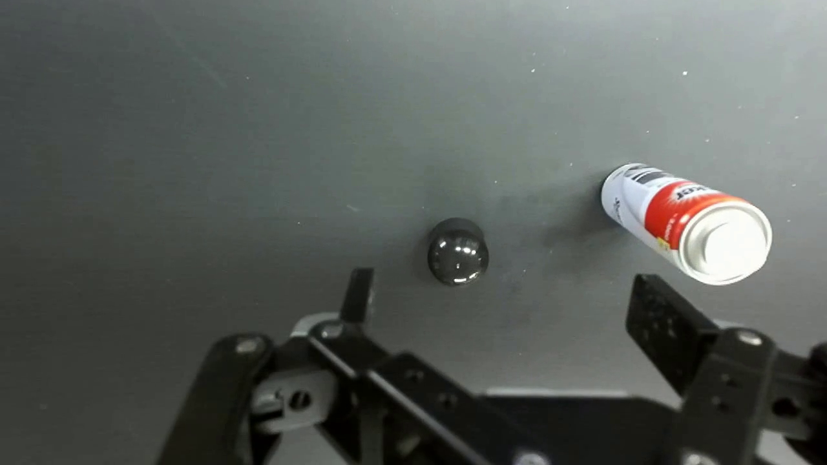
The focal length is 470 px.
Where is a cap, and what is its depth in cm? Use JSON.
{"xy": [457, 256], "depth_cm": 38.9}
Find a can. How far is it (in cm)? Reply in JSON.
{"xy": [678, 219], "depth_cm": 28.6}
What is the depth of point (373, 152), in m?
0.415
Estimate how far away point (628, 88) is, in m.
0.390
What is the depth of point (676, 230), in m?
0.285
